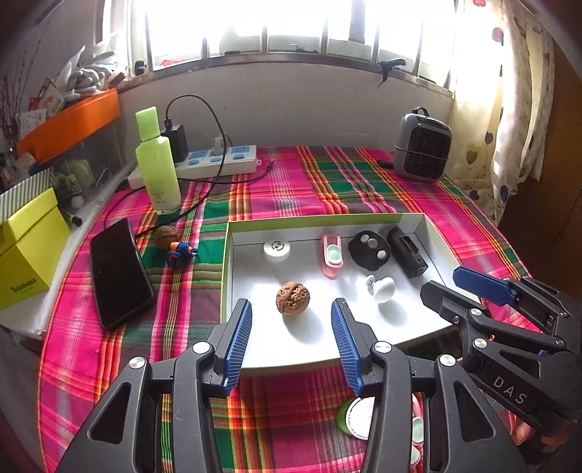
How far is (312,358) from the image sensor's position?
0.166m

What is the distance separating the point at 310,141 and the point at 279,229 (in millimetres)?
396

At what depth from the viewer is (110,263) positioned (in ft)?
0.682

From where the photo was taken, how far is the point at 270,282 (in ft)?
0.711

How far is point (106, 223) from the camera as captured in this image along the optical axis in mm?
279

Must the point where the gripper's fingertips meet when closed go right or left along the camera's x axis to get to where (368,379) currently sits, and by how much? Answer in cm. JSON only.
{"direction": "right", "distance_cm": 2.7}

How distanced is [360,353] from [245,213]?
0.246m

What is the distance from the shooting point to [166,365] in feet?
0.225

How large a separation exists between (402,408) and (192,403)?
6.1 cm

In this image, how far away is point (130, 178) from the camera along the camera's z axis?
13.21 inches

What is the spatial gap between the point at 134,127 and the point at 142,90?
0.100 m

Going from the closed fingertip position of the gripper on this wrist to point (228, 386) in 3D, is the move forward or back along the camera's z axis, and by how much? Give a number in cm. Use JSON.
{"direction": "back", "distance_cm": 6.4}

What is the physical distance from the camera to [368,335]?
8.5 centimetres

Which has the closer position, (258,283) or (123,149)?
(258,283)

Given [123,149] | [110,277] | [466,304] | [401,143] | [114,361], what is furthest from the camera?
[123,149]

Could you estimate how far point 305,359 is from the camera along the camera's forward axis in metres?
0.166

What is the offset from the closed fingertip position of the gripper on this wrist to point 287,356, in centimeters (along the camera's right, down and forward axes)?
(-0.2, 5.4, 3.7)

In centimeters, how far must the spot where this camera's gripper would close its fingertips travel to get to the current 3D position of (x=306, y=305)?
5.9

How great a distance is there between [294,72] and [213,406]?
598 millimetres

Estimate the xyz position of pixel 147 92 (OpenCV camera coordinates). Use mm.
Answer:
(-345, -371, 357)

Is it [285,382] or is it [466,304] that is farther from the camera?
[285,382]

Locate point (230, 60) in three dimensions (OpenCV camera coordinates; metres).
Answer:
(-0.136, -0.420, 0.361)

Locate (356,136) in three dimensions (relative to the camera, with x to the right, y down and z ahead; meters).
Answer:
(0.177, -0.301, 0.538)

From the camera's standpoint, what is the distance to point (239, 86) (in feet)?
1.347

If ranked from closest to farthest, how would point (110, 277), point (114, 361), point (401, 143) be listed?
1. point (114, 361)
2. point (110, 277)
3. point (401, 143)

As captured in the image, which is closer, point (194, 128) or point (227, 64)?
point (227, 64)

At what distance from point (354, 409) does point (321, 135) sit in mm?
572
